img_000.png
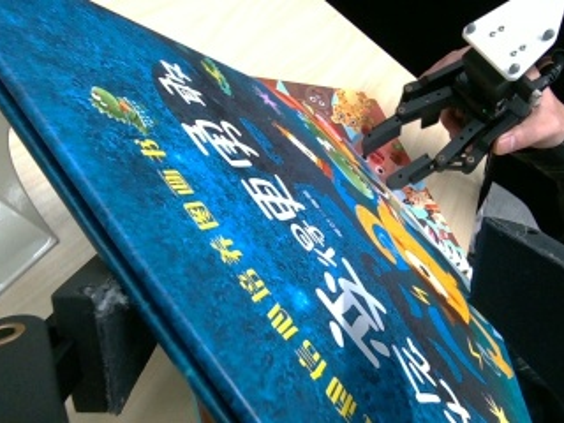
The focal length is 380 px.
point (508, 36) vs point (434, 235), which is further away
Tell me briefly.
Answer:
I'd go with point (434, 235).
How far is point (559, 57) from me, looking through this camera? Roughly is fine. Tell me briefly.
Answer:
It's 11 inches away.
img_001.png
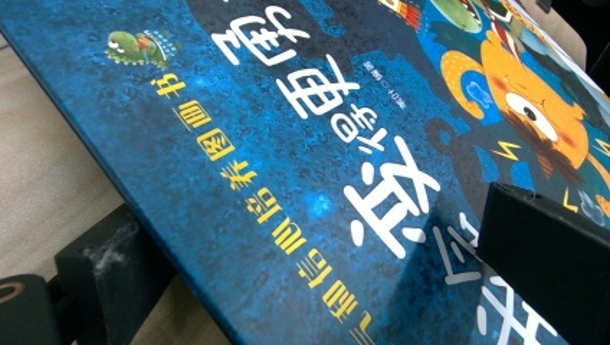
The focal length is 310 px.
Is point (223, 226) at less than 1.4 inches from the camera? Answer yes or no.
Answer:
no
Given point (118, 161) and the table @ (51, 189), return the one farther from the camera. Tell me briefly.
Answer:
The table @ (51, 189) is further.
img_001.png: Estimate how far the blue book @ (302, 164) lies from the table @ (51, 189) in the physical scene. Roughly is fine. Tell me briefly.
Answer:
Roughly 3 inches.
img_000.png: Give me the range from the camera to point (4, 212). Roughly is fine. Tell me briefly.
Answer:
9 inches from the camera.
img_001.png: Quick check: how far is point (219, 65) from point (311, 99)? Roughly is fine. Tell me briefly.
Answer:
Looks like 1 inch.
